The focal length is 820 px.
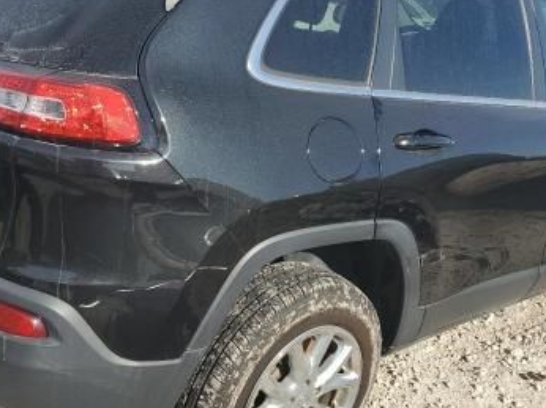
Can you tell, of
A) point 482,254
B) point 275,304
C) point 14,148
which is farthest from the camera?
point 482,254

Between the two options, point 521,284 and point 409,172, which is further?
point 521,284

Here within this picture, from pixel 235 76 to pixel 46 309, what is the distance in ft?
2.60

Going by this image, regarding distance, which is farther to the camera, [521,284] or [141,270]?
[521,284]

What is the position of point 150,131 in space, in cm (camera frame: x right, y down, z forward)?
(-31, -18, 207)

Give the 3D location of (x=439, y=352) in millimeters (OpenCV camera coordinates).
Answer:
(772, 687, 3803)

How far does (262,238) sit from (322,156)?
1.00 ft

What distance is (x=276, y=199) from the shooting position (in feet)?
7.51

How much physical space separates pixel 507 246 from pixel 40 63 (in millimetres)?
1949

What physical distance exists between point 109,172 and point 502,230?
170 cm

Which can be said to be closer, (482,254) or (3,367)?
(3,367)

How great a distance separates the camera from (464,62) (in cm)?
295

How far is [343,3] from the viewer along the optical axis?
256 cm

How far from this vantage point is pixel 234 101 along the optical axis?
222 cm

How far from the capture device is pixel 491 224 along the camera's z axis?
3059 mm

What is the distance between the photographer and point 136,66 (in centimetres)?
209

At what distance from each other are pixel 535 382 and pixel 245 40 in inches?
89.4

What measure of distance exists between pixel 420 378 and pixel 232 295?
152cm

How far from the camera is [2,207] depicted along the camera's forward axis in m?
2.09

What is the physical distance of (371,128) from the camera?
2.53m

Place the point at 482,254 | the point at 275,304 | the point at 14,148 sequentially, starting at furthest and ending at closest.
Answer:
the point at 482,254, the point at 275,304, the point at 14,148

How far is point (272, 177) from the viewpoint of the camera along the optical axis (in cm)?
227

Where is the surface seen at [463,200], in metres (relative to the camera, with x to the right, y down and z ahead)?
(0.67, -0.01, 2.87)
